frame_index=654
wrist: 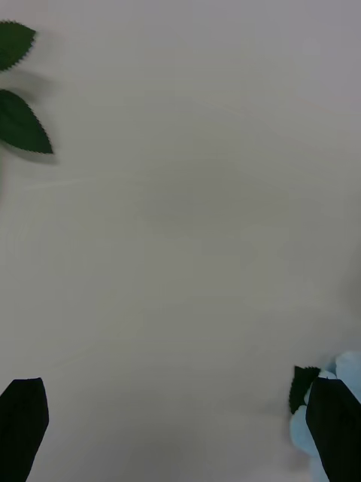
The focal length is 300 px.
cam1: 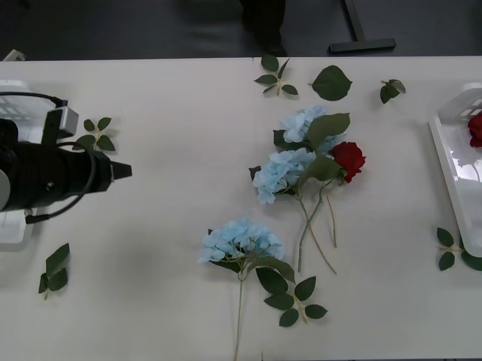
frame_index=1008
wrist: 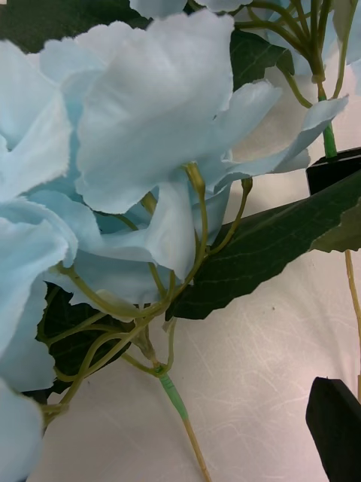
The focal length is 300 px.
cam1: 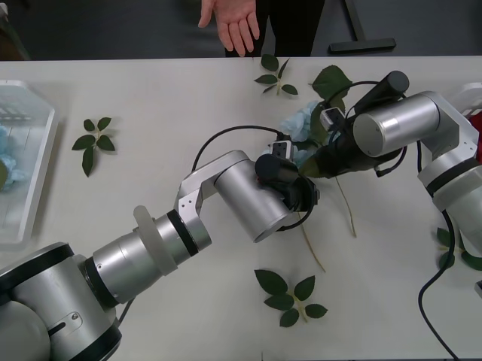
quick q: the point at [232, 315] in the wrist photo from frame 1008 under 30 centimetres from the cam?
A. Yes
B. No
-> A
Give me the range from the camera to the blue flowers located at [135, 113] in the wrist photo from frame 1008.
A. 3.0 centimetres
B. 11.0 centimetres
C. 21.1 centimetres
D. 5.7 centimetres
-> D
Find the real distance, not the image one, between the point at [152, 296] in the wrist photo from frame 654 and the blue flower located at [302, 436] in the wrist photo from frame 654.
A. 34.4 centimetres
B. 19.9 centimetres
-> B
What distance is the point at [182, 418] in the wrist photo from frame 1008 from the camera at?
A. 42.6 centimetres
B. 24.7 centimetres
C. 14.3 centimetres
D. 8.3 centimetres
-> C
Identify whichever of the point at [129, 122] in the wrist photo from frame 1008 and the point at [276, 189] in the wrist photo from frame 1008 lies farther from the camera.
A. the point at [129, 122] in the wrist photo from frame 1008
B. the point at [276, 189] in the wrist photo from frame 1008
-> B
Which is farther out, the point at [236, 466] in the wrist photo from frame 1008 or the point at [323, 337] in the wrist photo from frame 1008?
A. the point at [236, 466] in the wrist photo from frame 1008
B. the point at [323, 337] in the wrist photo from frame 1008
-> B
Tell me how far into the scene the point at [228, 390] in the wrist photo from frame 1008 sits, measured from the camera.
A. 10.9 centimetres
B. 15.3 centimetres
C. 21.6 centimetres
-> B
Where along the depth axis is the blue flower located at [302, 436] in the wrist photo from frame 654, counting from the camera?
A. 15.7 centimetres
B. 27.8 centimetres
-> B
